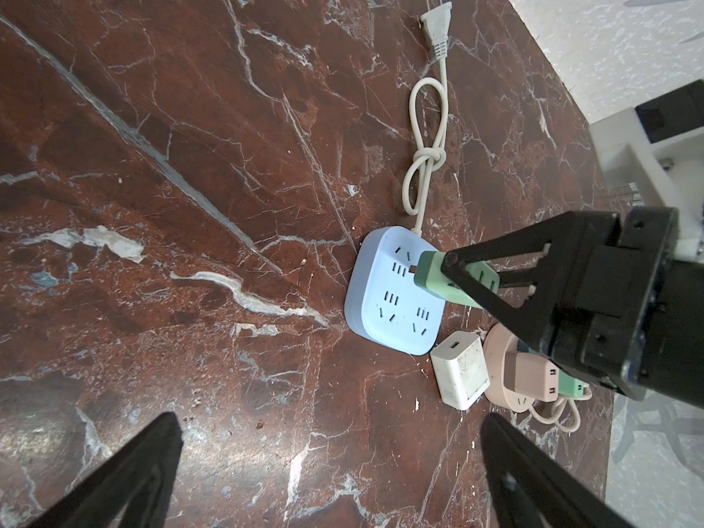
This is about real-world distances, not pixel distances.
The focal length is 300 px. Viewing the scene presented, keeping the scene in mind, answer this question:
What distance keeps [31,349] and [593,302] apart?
0.276 metres

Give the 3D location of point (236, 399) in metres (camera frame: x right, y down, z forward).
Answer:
(-0.085, 0.093, 0.213)

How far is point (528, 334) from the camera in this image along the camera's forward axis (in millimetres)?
148

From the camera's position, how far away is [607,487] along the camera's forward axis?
0.654m

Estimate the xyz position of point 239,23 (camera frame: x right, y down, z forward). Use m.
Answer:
(-0.085, -0.168, 0.217)

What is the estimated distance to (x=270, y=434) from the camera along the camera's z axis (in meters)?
0.227

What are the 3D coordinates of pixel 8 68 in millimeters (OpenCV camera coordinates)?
(-183, -97, 146)

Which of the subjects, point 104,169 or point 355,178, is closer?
point 104,169

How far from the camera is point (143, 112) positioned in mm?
181

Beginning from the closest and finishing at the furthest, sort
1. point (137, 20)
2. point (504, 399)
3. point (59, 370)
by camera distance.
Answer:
1. point (59, 370)
2. point (137, 20)
3. point (504, 399)

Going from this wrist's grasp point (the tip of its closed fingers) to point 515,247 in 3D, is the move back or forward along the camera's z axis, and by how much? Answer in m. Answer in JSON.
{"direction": "forward", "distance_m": 0.080}

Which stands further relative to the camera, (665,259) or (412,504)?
(412,504)

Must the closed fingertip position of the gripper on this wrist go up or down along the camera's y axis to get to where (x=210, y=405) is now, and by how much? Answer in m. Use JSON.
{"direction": "down", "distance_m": 0.042}

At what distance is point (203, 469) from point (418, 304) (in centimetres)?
20.7

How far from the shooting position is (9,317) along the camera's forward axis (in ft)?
0.478

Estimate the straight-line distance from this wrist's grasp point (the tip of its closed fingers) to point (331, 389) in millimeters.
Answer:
173

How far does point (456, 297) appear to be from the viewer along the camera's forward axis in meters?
0.220

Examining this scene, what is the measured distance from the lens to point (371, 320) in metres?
0.247

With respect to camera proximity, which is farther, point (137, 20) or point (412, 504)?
point (412, 504)

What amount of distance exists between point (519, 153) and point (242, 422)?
0.476 metres

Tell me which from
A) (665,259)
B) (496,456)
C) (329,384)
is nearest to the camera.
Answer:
(496,456)

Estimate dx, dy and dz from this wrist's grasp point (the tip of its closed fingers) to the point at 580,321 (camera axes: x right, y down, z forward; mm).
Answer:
(108, -27, 45)

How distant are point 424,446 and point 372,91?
0.347 m

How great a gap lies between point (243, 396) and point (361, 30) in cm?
32.0

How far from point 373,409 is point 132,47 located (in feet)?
1.054

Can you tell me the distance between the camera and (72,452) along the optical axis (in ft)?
0.525

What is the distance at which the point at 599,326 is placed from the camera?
4.88 inches
